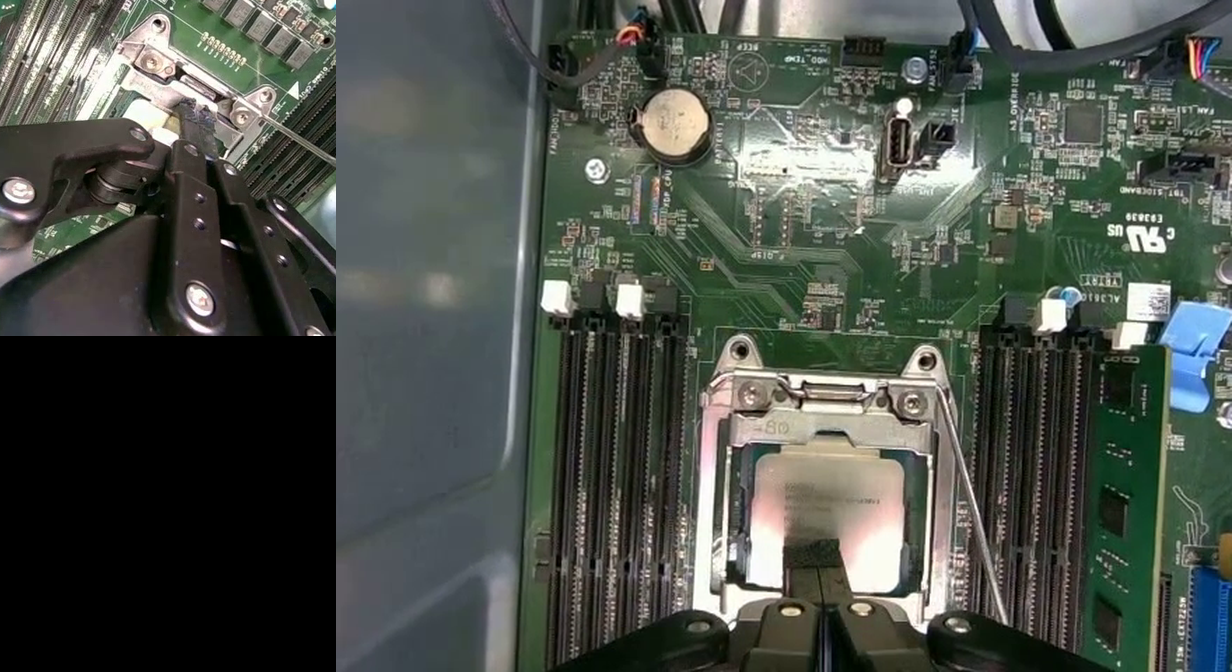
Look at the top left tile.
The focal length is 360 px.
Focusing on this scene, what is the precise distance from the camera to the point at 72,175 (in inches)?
3.68

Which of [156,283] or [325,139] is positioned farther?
[325,139]

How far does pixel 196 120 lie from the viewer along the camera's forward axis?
14.8 cm

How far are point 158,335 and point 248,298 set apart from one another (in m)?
0.03

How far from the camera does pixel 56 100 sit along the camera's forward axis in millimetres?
153

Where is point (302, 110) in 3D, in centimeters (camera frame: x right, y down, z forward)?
(6.0, -2.6, 15.9)

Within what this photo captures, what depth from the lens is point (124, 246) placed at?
0.08m

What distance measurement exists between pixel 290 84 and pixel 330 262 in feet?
0.27

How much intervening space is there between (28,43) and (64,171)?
0.250ft

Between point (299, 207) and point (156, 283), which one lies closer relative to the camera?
point (156, 283)

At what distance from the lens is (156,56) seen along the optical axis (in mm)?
140

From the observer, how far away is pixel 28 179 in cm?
7.3

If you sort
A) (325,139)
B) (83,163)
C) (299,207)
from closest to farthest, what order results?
1. (83,163)
2. (325,139)
3. (299,207)

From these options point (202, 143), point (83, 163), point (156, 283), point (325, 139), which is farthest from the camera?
point (325, 139)

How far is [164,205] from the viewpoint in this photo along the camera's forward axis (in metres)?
0.10

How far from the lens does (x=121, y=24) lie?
137 mm

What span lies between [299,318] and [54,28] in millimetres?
127

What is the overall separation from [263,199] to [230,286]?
0.159ft

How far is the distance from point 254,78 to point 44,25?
88mm

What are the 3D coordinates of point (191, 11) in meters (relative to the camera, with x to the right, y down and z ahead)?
(0.009, -0.061, 0.135)

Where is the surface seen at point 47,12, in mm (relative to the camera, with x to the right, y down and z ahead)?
(-46, -60, 132)

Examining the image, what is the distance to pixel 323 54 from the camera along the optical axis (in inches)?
5.77

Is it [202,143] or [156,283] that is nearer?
[156,283]
